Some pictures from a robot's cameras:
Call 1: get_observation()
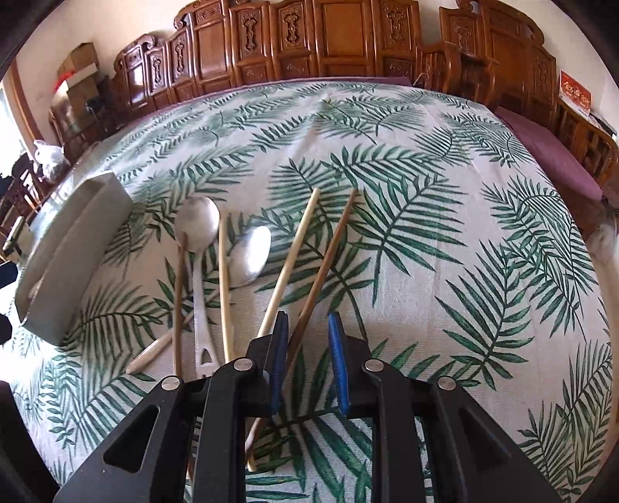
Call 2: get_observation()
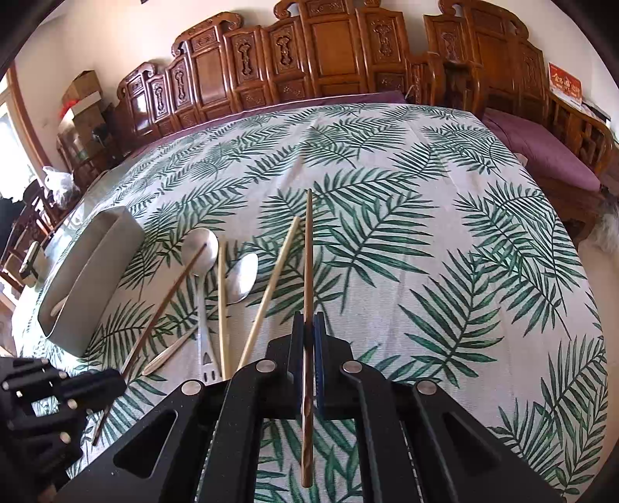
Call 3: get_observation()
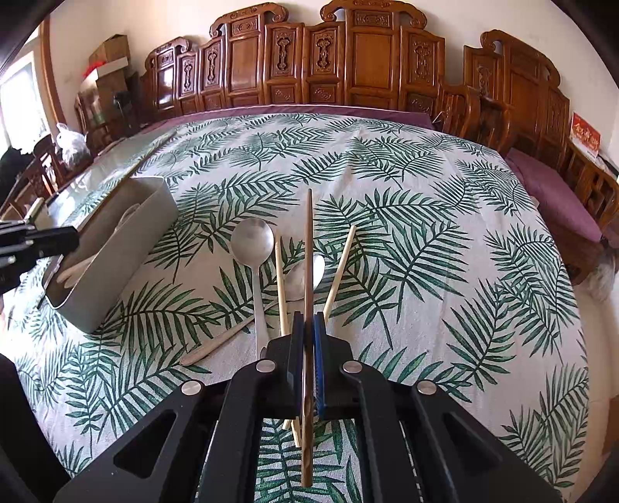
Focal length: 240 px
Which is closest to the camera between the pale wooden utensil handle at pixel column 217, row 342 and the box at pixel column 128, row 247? The pale wooden utensil handle
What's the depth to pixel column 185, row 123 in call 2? Approx. 118.8 cm
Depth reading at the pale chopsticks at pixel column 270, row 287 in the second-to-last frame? Approx. 18.0 cm
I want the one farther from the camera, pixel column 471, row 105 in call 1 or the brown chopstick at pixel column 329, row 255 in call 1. Pixel column 471, row 105 in call 1
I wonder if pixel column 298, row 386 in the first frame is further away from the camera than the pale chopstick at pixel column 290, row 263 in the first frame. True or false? False
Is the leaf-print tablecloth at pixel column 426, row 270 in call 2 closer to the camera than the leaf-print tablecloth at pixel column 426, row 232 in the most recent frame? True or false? True
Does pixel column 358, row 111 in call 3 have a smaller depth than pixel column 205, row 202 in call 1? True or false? False
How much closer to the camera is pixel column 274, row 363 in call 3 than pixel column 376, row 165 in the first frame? 13.1 cm
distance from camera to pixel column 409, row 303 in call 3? Approx. 18.3 cm
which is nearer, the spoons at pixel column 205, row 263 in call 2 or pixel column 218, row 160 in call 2 The spoons at pixel column 205, row 263 in call 2
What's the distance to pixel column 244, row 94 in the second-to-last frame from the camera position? Approx. 102.0 cm
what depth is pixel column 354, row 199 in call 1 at Approx. 18.5 cm
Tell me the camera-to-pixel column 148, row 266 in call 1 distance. Approx. 17.2 cm
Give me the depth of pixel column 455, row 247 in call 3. Approx. 21.9 cm
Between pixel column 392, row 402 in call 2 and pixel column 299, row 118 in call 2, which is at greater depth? Pixel column 299, row 118 in call 2
